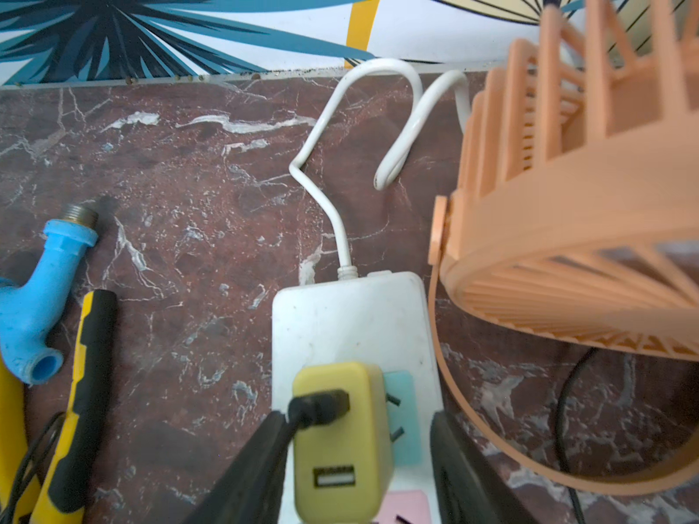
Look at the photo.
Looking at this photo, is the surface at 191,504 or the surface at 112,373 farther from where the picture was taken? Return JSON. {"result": "surface at 112,373"}
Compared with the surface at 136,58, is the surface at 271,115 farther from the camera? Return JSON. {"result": false}
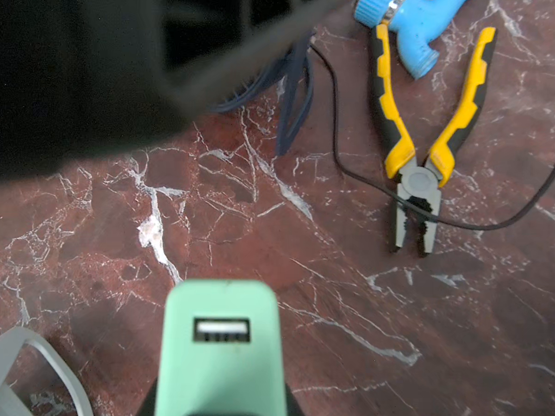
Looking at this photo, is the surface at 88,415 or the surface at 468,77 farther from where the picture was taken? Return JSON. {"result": "surface at 468,77"}
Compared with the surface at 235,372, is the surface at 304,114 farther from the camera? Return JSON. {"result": true}
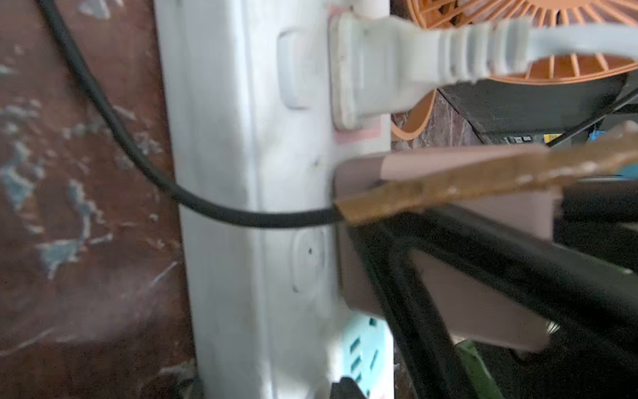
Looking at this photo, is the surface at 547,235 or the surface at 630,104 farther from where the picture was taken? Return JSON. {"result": "surface at 630,104"}
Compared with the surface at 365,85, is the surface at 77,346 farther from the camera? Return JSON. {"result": false}
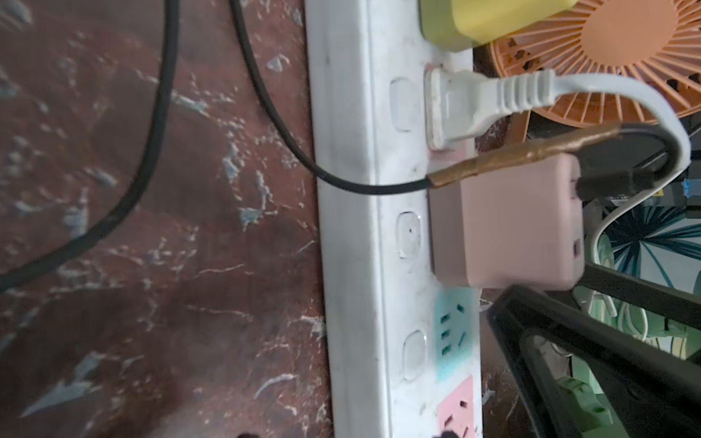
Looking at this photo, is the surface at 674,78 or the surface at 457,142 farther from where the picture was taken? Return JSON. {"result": "surface at 674,78"}
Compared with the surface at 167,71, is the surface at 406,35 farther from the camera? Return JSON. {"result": true}
